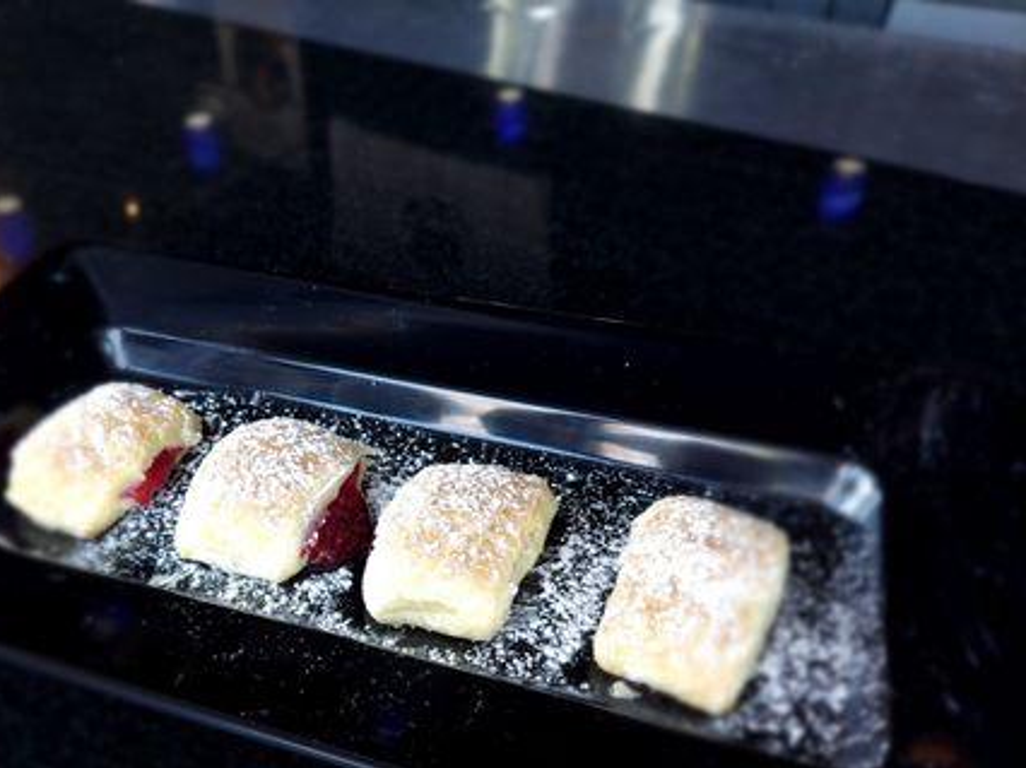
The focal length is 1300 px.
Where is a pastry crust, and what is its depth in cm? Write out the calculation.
Position in the image: (694, 600)
Opposite edges: (661, 689), (730, 509)
Size in pixels = √((730 − 661)² + (689 − 509)²) = 193 px
Physical size ≈ 5.0 cm
Distance = focal length × physical size / size in pixels = 1300 × 5.0 / 193 = 33.7 cm
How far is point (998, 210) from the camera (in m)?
0.464
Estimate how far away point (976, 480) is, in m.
0.350
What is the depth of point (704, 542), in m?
0.344
